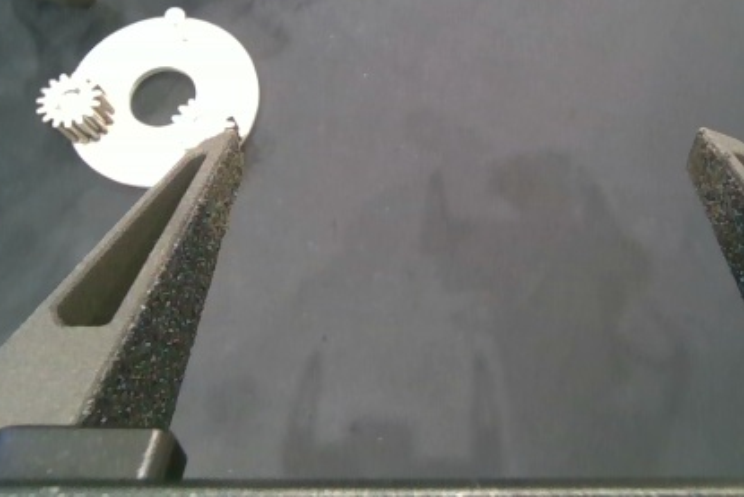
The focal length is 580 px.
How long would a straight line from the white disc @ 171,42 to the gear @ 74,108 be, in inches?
3.3
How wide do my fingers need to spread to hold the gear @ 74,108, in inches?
2.0
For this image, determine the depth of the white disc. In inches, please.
17.2
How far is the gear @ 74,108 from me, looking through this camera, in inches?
15.8
